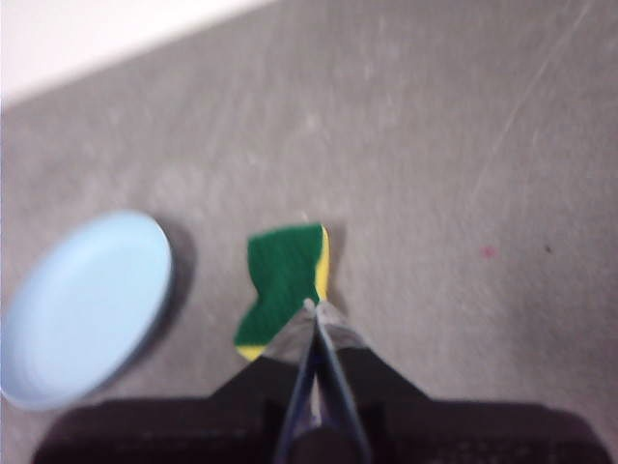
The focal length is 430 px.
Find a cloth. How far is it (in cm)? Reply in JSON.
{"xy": [282, 280], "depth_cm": 32.5}
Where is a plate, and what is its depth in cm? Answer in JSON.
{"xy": [82, 304], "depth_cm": 44.1}
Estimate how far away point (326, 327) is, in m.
0.112
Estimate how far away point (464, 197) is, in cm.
34.0
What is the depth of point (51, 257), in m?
0.476
